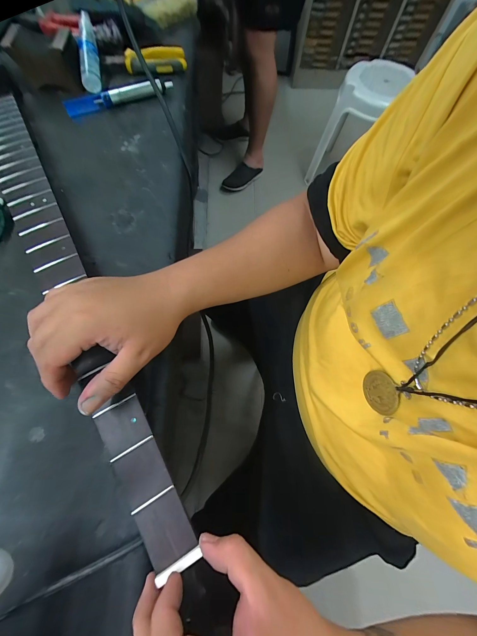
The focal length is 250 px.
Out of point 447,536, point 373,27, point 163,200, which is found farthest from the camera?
point 373,27

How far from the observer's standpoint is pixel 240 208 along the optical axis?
1482 millimetres

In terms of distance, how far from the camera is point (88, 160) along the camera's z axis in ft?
1.241

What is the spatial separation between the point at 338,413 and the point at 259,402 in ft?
2.493

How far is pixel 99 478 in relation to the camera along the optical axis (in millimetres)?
231

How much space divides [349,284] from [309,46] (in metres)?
2.084

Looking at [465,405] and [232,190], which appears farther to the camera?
[232,190]

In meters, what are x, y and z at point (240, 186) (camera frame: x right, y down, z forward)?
(0.011, -0.709, 1.349)

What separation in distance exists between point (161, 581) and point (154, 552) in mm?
19

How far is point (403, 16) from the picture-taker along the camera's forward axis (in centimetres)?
141.6

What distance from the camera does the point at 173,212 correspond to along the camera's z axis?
1.159 feet

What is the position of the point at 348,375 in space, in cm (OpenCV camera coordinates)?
(13.1, 6.9, 29.9)

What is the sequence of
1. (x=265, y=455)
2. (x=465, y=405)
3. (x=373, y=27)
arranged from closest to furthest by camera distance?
(x=465, y=405)
(x=265, y=455)
(x=373, y=27)

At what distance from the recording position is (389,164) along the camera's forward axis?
22.3 centimetres

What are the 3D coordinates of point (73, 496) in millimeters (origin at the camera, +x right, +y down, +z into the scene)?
(-151, 163, 228)

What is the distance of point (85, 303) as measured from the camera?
0.214 metres

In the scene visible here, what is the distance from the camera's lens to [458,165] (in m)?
0.173

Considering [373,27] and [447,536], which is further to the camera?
[373,27]

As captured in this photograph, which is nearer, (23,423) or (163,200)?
(23,423)

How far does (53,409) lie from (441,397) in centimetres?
35.8

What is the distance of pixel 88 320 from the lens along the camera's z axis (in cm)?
20.5

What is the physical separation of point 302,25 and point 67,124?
67.39 inches

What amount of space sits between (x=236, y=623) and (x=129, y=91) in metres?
0.660
